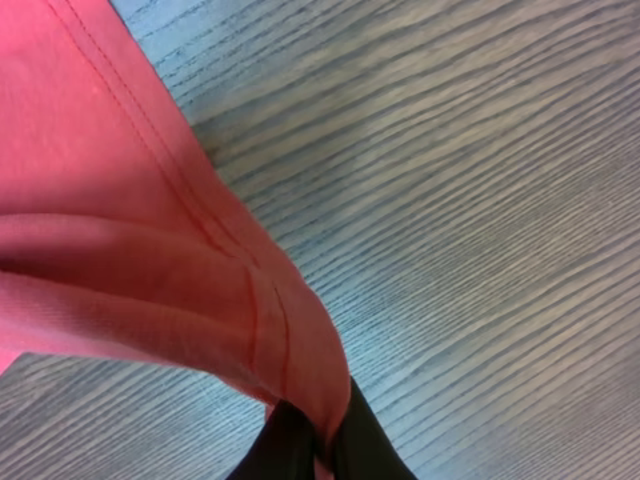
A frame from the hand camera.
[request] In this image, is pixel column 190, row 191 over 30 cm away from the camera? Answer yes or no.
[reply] no
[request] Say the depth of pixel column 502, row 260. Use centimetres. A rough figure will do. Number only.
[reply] 23
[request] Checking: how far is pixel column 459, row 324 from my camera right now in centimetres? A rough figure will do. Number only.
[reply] 24
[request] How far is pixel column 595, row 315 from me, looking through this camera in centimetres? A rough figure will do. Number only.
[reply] 26
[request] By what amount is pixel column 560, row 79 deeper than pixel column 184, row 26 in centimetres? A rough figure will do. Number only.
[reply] 4
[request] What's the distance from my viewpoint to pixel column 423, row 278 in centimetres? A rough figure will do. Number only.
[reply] 22
